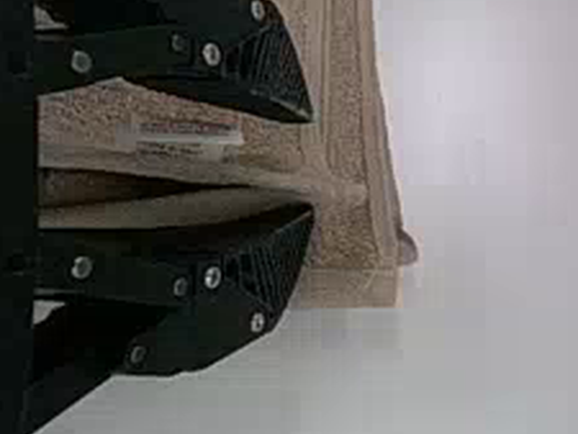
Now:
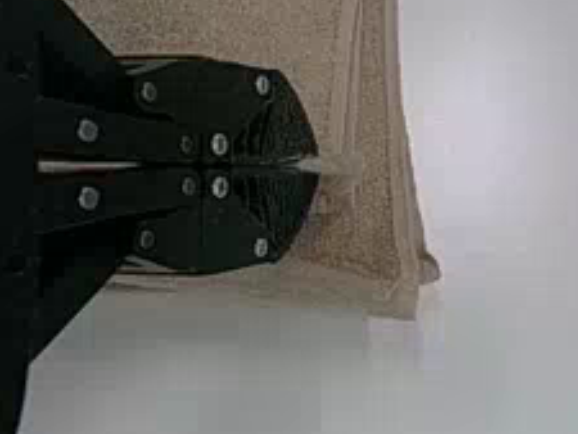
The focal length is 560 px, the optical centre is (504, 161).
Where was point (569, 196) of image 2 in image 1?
[520, 191]
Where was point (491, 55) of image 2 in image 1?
[452, 24]
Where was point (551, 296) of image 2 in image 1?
[482, 304]
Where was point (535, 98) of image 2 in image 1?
[496, 78]
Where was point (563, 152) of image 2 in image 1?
[521, 141]
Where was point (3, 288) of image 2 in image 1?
on the gripper
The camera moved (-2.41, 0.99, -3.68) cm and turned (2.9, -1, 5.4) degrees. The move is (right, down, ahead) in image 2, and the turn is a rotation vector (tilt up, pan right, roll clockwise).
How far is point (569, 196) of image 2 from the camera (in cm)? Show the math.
Same point in image 1: (520, 191)
Lens distortion: small
Corrected for the turn = (520, 191) rotated by (-2.9, 1, -5.4) degrees = (534, 217)
Disparity in x = 534 - 569 = -35 px
Pixels from centre = 534 - 504 = 30 px
Depth = (focal length * move right - pixels from centre * move ahead) / disparity = (560 * (-2.41) - 30 * (-3.68)) / (-35) = (-1349.6 - (-110.4)) / (-35) = -1239.2 / (-35) = 35.4 cm
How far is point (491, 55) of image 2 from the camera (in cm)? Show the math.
Same point in image 1: (452, 24)
Lens distortion: small
Corrected for the turn = (452, 24) rotated by (-2.9, 1, -5.4) degrees = (451, 59)
Disparity in x = 451 - 491 = -40 px
Pixels from centre = 451 - 504 = -53 px
Depth = (focal length * move right - pixels from centre * move ahead) / disparity = (560 * (-2.41) - (-53) * (-3.68)) / (-40) = (-1349.6 - 195.04) / (-40) = -1544.64 / (-40) = 38.6 cm
